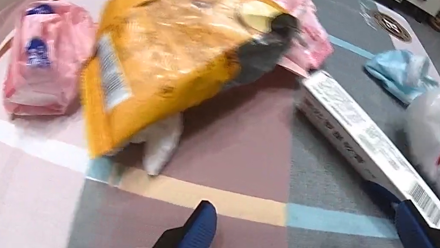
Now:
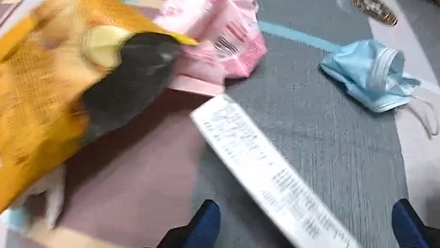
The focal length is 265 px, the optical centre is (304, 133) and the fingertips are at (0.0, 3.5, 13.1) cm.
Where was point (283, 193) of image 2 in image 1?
[374, 140]
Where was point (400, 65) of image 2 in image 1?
[426, 69]
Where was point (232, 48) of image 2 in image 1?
[305, 45]
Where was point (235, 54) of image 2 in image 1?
[307, 50]
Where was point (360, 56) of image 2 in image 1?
[396, 61]
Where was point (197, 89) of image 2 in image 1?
[294, 69]
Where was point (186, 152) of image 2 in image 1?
[280, 119]
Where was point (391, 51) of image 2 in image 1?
[421, 58]
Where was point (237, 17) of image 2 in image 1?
[312, 21]
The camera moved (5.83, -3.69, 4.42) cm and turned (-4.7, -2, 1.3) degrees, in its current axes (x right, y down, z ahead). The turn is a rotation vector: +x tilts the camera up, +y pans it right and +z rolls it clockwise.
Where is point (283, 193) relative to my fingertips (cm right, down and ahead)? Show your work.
In image 1: (374, 140)
Lens distortion: small
With the camera's turn undone = (374, 140) rotated by (4.7, 2, -1.3) degrees = (384, 116)
Disparity in x = 384 - 283 = 101 px
Pixels from centre = 384 - 304 = 80 px
Depth = (focal length * move right - pixels from centre * move ahead) / disparity = (265 * 5.83 - 80 * 4.42) / 101 = (1544.95 - 353.6) / 101 = 1191.35 / 101 = 11.8 cm
Right of the camera = (x - centre x) * depth / focal length = (283 - 304) * 11.8 / 265 = -0.9 cm
Down from the camera = (y - centre y) * depth / focal length = (193 - 133) * 11.8 / 265 = 2.7 cm
From the fingertips = (right, down, depth) - fingertips = (-0.9, 2.7, 11.8) - (0.0, 3.5, 13.1) = (-0.9, -0.8, -1.3) cm
Would closing now pinch that exact spot? maybe
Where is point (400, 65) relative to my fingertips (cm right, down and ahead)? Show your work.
In image 1: (426, 69)
Lens distortion: too large to triangulate
Estimated depth: about 20.2 cm
Right of the camera: about 7.8 cm
Down from the camera: about -5.6 cm
From the fingertips = (right, down, depth) - fingertips = (7.8, -5.6, 20.2) - (0.0, 3.5, 13.1) = (7.8, -9.1, 7.1) cm
Would closing now pinch that exact spot? no
